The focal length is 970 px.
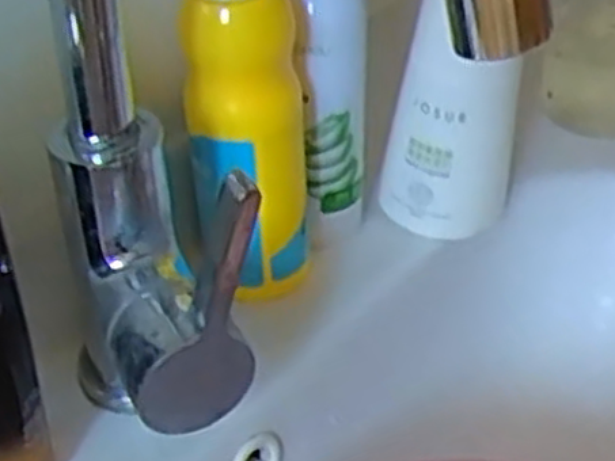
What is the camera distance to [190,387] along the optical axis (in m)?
0.327

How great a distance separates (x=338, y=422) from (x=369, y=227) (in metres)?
0.102

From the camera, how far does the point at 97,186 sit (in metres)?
0.329

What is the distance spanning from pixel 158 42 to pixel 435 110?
0.418ft

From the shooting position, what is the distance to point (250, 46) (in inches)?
14.86

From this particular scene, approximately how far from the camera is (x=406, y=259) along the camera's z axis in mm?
469

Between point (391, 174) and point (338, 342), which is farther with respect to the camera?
point (391, 174)

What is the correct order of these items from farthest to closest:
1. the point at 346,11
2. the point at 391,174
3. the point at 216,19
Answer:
1. the point at 391,174
2. the point at 346,11
3. the point at 216,19

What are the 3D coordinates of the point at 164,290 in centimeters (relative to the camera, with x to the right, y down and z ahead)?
(-5.0, 2.1, 33.7)

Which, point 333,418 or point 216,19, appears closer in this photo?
point 216,19

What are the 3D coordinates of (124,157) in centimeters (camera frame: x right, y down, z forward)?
(-6.3, -2.5, 33.1)

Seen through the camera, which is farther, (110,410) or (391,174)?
(391,174)

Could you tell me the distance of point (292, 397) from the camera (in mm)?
413

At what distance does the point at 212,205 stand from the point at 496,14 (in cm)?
23.1

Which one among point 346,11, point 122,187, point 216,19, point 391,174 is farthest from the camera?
point 391,174

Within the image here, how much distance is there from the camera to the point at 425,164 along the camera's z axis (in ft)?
1.499

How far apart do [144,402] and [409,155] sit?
19.5cm

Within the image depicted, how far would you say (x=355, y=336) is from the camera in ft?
1.438

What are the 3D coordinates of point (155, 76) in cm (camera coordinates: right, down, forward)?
(-6.7, -6.8, 42.7)

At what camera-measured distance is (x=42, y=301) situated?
1.359 ft

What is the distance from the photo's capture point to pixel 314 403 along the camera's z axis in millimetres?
424

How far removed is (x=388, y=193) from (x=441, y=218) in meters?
0.031

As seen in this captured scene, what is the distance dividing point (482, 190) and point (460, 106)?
48 mm
